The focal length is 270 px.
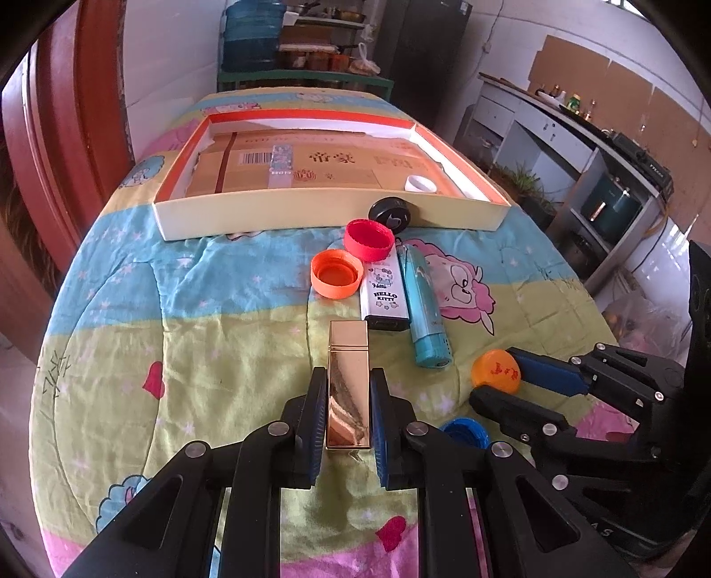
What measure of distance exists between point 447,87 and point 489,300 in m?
2.598

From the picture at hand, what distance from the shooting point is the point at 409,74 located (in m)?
1.619

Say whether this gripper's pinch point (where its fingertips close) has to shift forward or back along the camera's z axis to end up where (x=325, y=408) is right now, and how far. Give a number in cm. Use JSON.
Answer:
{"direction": "back", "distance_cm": 3.0}

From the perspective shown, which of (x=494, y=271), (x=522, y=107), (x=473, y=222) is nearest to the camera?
(x=494, y=271)

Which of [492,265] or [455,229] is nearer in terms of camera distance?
[492,265]

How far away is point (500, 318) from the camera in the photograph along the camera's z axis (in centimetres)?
17.2

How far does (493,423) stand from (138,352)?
194 millimetres

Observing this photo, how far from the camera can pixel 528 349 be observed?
16.0 cm

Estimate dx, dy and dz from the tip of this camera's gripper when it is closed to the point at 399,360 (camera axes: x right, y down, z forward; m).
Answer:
(0.026, -0.006, 0.009)

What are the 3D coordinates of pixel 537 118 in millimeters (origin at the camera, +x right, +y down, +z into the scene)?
(897, -894, 852)

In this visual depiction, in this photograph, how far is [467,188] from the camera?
0.272 metres

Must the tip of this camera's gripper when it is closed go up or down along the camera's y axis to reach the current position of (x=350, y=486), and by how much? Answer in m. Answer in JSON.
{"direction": "down", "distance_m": 0.043}

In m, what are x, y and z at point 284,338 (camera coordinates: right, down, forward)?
(-0.034, 0.017, 0.136)

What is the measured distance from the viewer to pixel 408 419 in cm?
8.8

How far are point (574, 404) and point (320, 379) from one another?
7.11 inches

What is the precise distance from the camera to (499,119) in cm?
109.2

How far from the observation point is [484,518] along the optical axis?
53 millimetres

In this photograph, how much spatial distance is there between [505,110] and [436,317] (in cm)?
157.7

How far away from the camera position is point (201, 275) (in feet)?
0.484

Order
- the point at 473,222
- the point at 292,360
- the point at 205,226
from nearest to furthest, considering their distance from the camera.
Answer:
the point at 292,360 < the point at 205,226 < the point at 473,222

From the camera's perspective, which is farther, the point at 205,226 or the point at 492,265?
the point at 492,265

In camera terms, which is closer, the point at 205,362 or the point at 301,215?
the point at 205,362

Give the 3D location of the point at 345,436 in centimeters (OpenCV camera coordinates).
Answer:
(-0.2, 5.3, 10.1)

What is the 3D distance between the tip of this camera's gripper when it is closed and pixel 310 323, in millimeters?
35

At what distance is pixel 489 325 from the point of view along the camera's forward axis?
166 millimetres

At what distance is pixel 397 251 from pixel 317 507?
0.502ft

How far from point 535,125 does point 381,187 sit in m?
1.319
